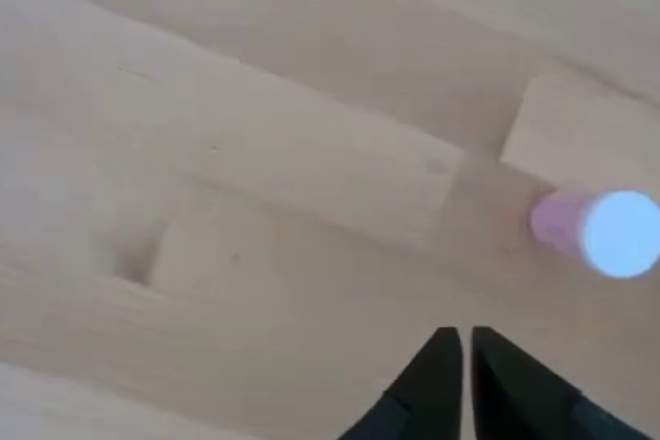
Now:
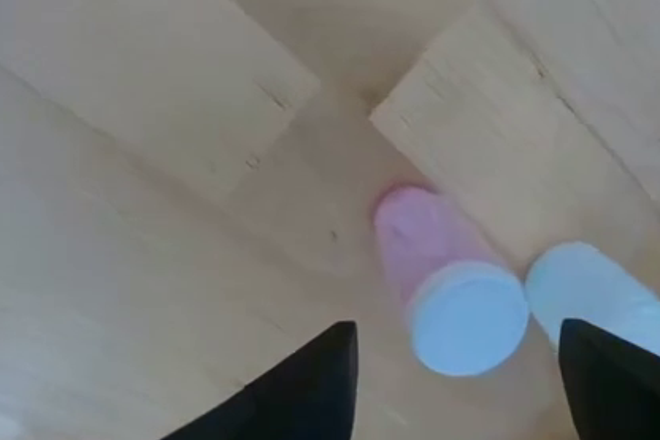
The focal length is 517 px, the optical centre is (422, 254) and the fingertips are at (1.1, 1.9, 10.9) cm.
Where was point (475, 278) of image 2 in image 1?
[613, 197]
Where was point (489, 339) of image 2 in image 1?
[643, 240]
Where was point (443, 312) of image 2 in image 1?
[601, 227]
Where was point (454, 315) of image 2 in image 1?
[610, 228]
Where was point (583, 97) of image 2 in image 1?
[646, 87]
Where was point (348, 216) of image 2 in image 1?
[511, 232]
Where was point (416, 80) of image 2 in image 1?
[521, 122]
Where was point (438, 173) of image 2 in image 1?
[562, 177]
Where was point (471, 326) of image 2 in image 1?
[626, 234]
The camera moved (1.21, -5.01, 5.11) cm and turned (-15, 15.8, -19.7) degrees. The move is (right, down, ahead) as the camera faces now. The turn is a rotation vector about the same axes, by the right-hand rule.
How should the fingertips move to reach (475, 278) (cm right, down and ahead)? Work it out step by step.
Same point in image 1: (613, 197)
Lens distortion: small
Corrected for the turn = (613, 197) rotated by (15, -15.8, 19.7) degrees = (500, 108)
Disparity in y = 108 - 278 = -170 px
Pixels from centre = 108 - 254 = -146 px
Depth = (focal length * move down - pixels from centre * move ahead) / disparity = (517 * (-5.01) - (-146) * 5.11) / (-170) = (-2590.17 - (-746.06)) / (-170) = -1844.11 / (-170) = 10.8 cm
Right of the camera = (x - centre x) * depth / focal length = (475 - 422) * 10.8 / 517 = 1.1 cm
Down from the camera = (y - centre y) * depth / focal length = (278 - 254) * 10.8 / 517 = 0.5 cm
Offset = (right, down, depth) - fingertips = (1.1, 0.5, 10.8) - (1.1, 1.9, 10.9) = (0.0, -1.4, -0.1) cm
Would the fingertips close on that exact spot? maybe
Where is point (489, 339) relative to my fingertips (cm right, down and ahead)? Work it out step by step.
Same point in image 1: (643, 240)
Lens distortion: small
Corrected for the turn = (643, 240) rotated by (15, -15.8, 19.7) degrees = (509, 158)
Disparity in y = 158 - 339 = -181 px
Pixels from centre = 158 - 254 = -96 px
Depth = (focal length * move down - pixels from centre * move ahead) / disparity = (517 * (-5.01) - (-96) * 5.11) / (-181) = (-2590.17 - (-490.56)) / (-181) = -2099.61 / (-181) = 11.6 cm
Right of the camera = (x - centre x) * depth / focal length = (489 - 422) * 11.6 / 517 = 1.5 cm
Down from the camera = (y - centre y) * depth / focal length = (339 - 254) * 11.6 / 517 = 1.9 cm
Offset = (right, down, depth) - fingertips = (1.5, 1.9, 11.6) - (1.1, 1.9, 10.9) = (0.4, 0.0, 0.7) cm
Would the fingertips close on that exact spot? maybe
